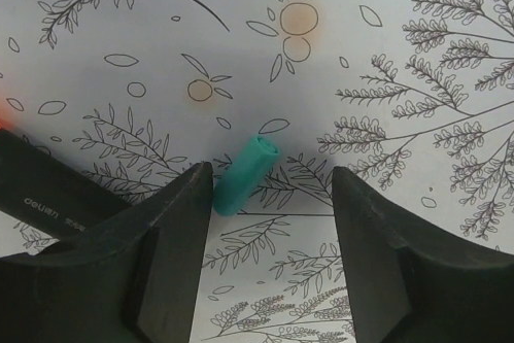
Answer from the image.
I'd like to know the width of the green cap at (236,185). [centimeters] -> 1.2
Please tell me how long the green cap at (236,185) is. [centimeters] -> 3.2
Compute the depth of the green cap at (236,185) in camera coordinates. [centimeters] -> 14.6
